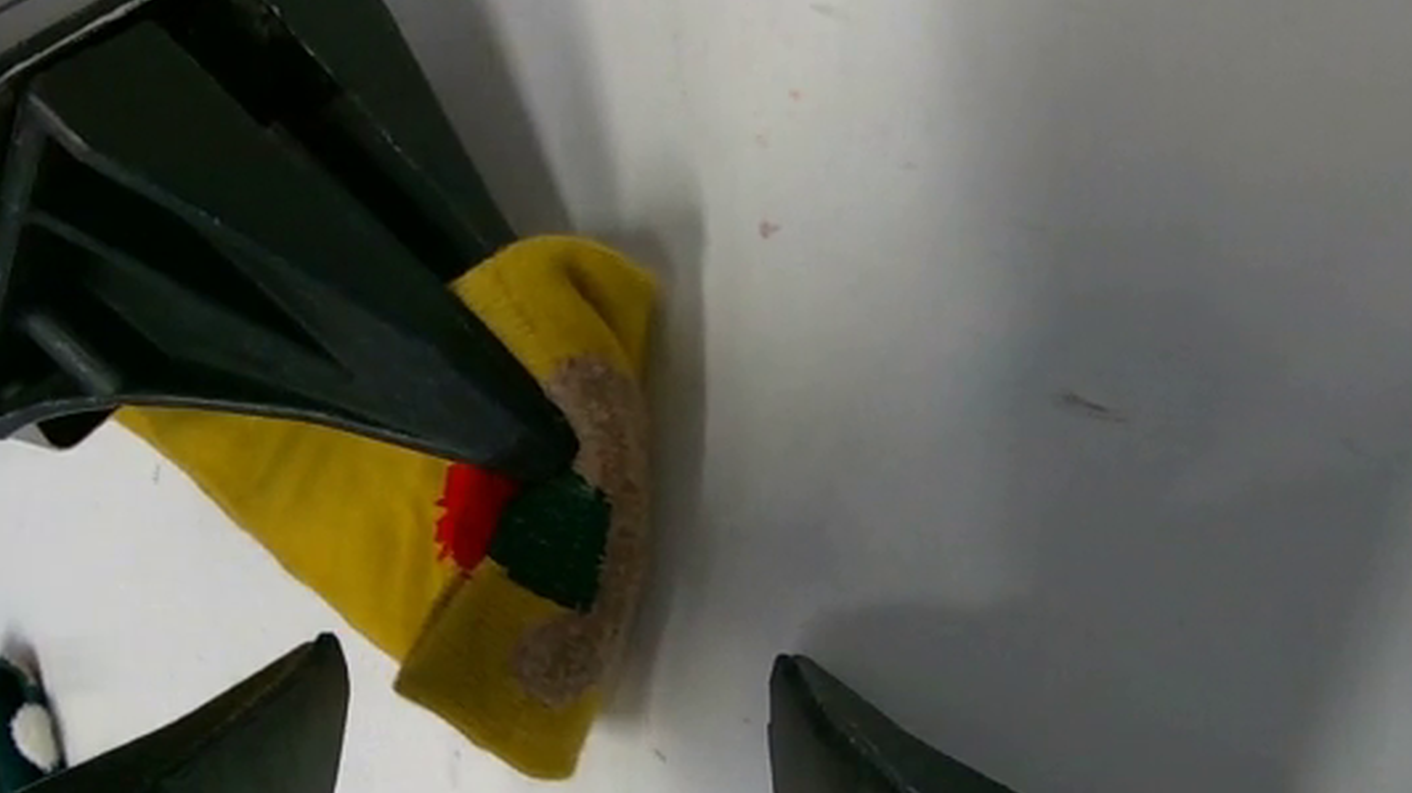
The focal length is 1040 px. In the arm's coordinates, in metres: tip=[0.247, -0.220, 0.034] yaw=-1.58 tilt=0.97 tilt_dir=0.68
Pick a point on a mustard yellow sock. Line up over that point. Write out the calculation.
Mustard yellow sock: at (510, 656)
Going straight down, the gripper lands at: (620, 655)
Offset right in the image ≈ -0.011 m
Offset up in the image ≈ 0.000 m
Image right, in the arm's axes = (cos(yaw), sin(yaw)) = (cos(-1.58), sin(-1.58)) = (-0.009, -1.000)
Image up, in the arm's axes = (-sin(yaw), cos(yaw)) = (1.000, -0.009)
Move = offset right * image right + offset up * image up = -0.011 * (-0.009, -1.000) + 0.000 * (1.000, -0.009) = (0.000, 0.011) m
New position = tip + move = (0.247, -0.220) + (0.000, 0.011) = (0.247, -0.209) m
Length of the move = sqrt(0.000^2 + 0.011^2) = 0.011 m
Already lined up (within 0.02 m)? 0.011 < 0.02, so yes
